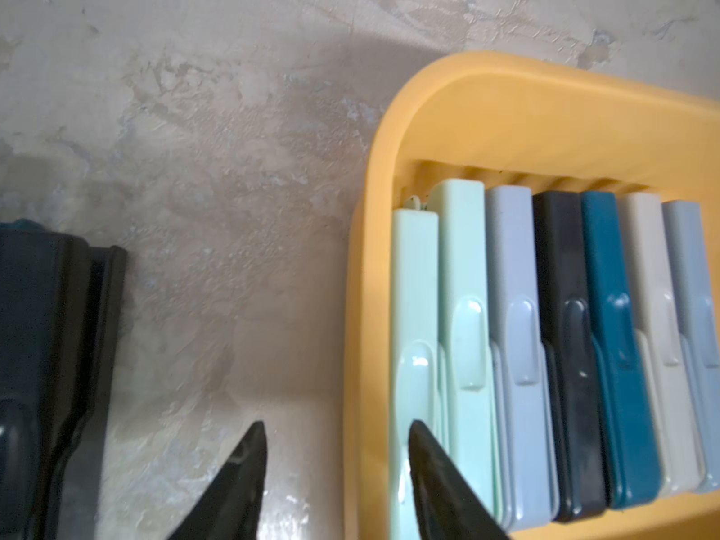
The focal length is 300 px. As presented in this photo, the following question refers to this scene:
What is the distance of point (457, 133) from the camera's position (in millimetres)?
129

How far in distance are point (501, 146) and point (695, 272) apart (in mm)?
122

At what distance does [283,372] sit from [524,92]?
0.474 feet

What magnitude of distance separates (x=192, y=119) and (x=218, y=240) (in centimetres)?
5.6

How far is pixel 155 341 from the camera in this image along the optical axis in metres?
0.125

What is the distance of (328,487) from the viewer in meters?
0.139

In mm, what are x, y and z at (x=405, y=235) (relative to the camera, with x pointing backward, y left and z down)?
(-122, -18, -13)

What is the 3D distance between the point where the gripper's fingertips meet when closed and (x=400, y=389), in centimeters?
2.7

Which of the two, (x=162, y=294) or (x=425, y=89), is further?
(x=162, y=294)

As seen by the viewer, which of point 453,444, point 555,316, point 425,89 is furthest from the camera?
point 555,316

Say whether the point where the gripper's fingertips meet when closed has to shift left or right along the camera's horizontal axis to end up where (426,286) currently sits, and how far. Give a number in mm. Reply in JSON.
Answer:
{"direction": "right", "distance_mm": 31}

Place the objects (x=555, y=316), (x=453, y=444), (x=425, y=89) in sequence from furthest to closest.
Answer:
(x=555, y=316) > (x=453, y=444) > (x=425, y=89)

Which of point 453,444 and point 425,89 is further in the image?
point 453,444

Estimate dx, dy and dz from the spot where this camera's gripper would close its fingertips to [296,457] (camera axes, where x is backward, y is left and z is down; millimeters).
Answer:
(-40, 24, 30)

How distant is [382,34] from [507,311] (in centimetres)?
15.8

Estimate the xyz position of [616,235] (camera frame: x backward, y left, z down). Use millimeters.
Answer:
(-154, -125, -16)

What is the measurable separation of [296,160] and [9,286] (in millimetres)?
114

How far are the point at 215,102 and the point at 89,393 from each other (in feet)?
0.417

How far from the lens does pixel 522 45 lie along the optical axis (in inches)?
7.95

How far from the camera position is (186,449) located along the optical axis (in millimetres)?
125

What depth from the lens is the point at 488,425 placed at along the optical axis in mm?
125

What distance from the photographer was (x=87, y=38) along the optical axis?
12.9 cm

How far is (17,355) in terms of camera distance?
87mm

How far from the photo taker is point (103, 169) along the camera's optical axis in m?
0.126

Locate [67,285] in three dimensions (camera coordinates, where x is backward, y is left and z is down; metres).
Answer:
(-0.093, 0.095, 0.005)

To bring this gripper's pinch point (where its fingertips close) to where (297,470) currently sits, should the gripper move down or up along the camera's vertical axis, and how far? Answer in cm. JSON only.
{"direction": "down", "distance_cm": 3.6}

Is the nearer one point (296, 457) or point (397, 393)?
point (397, 393)
